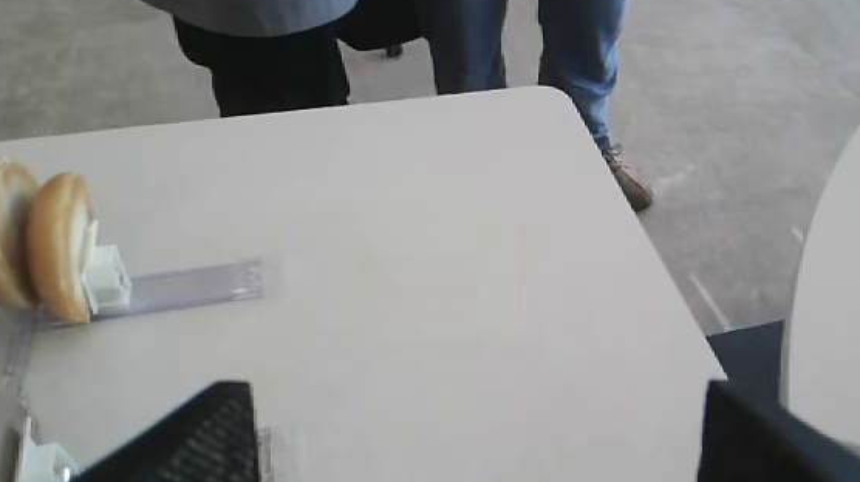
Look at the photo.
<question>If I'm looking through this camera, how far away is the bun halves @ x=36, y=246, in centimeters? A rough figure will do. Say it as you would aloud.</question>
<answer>Forty-five centimetres.</answer>
